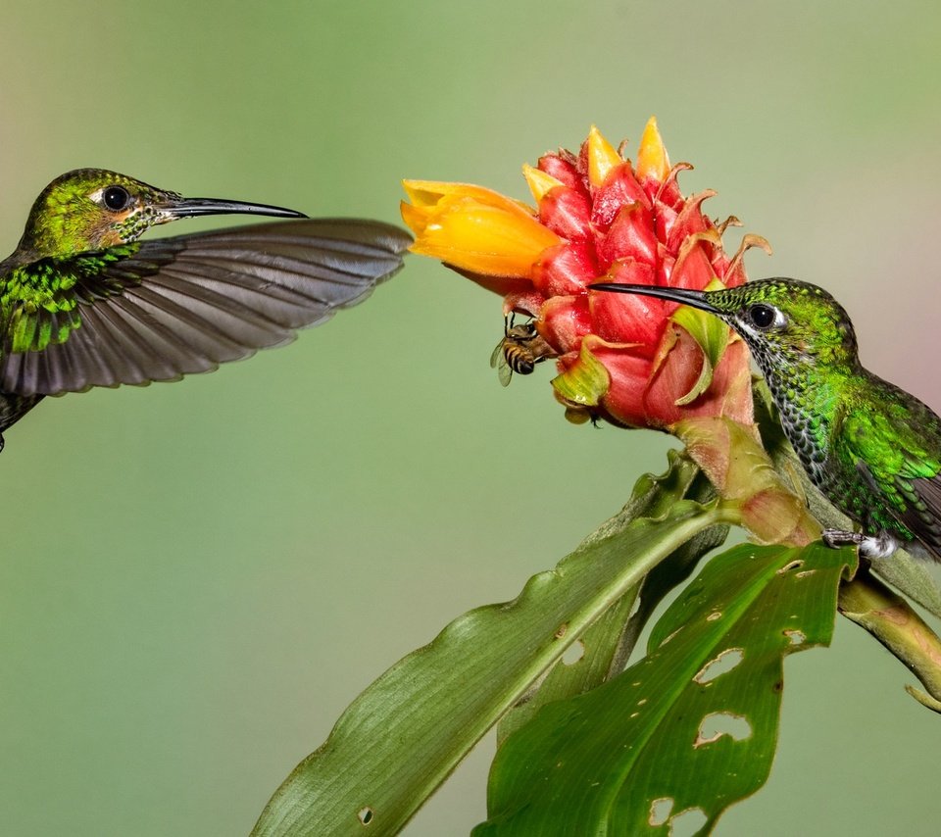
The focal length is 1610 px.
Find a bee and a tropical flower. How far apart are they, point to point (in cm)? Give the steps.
Bee: at (519, 350), depth: about 24.4 cm
Tropical flower: at (608, 248), depth: about 22.9 cm
Offset across the image: about 1.9 cm
Depth offset = 24.4 - 22.9 = 1.5 cm
Total distance = sqrt(offset across the image^2 + depth offset^2) = sqrt(1.9^2 + 1.5^2) = 2.4 cm
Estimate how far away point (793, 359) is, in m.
0.245
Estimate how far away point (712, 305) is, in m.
0.225
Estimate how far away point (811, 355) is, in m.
0.246
